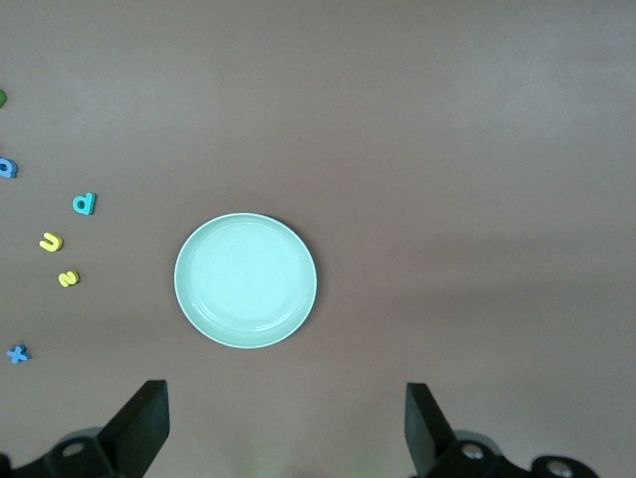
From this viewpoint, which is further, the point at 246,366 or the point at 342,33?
the point at 246,366

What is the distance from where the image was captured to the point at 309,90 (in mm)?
536

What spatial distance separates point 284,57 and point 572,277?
51.4cm

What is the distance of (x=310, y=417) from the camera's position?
0.636 m

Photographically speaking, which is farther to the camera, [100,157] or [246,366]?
[246,366]

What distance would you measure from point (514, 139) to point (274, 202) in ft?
1.115

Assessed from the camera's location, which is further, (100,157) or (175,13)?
(100,157)

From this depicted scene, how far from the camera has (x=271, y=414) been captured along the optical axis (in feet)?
2.081

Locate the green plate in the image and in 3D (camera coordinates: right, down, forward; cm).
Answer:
[245,280], at (-10.5, 6.0, 58.3)

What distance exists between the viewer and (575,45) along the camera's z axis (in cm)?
52.6

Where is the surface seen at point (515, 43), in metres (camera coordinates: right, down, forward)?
(0.257, -0.255, 0.525)

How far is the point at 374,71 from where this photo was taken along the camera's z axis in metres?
0.531

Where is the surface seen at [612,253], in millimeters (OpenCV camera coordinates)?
(428, 20, 580)

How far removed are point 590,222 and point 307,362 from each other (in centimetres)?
46.0

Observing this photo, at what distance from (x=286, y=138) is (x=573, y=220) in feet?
1.388

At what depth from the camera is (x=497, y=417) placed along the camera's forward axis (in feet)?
2.084

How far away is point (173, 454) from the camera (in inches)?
25.59

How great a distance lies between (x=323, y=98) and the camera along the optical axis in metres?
0.538
